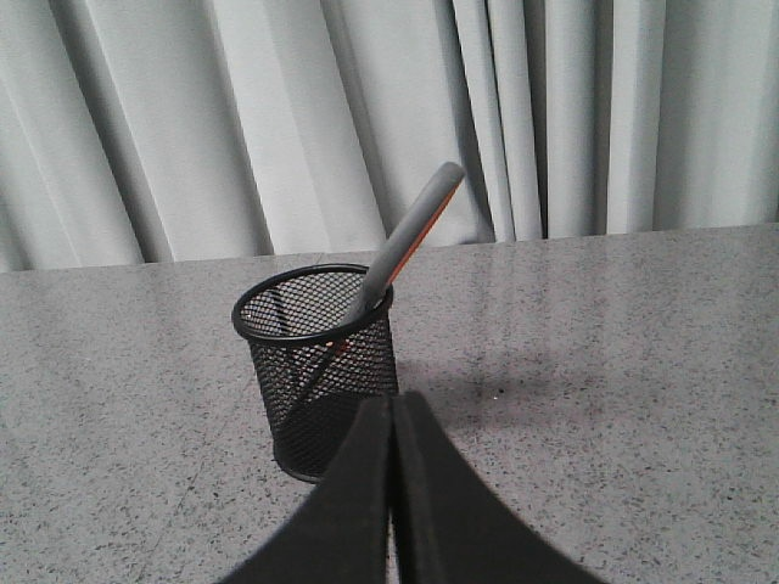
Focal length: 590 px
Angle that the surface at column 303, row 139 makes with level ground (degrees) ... 89
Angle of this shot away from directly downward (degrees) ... 64
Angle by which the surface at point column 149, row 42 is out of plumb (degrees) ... 3
